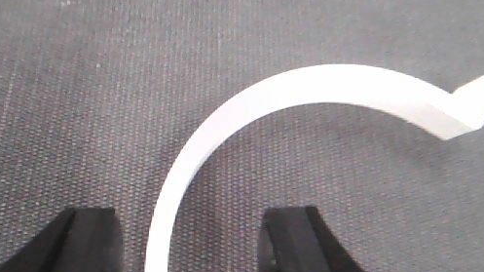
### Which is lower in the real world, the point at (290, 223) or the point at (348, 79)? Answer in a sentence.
The point at (348, 79) is lower.

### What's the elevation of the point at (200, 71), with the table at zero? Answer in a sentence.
It's 0.00 meters up.

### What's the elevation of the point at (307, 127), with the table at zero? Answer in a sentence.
It's 0.00 meters up.

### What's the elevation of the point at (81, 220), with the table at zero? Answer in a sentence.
Its height is 0.08 meters.

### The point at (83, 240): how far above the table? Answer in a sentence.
It's 0.09 meters up.

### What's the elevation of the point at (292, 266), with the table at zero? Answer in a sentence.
It's 0.10 meters up.

